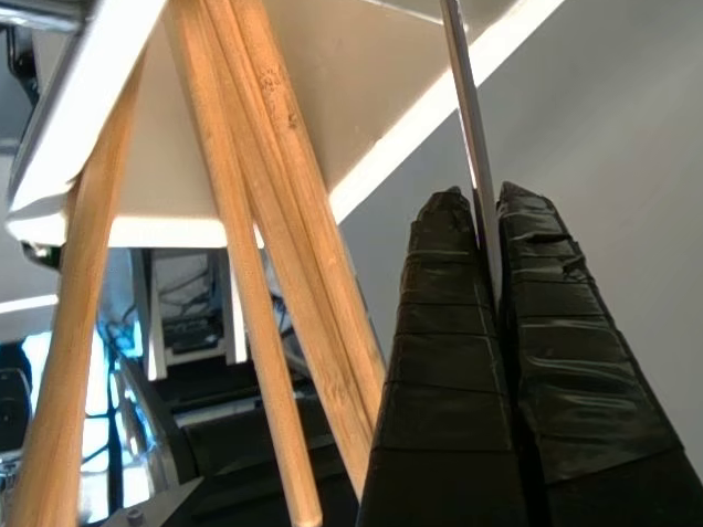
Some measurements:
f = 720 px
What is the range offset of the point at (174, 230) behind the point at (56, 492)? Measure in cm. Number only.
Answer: 4.4
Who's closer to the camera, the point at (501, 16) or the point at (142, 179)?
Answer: point at (501, 16)
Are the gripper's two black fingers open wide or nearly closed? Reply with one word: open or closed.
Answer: Closed
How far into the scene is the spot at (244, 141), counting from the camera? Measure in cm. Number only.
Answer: 17.7
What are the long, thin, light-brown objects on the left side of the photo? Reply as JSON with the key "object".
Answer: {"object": "wooden sticks"}
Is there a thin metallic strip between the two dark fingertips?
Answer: Yes, there is.
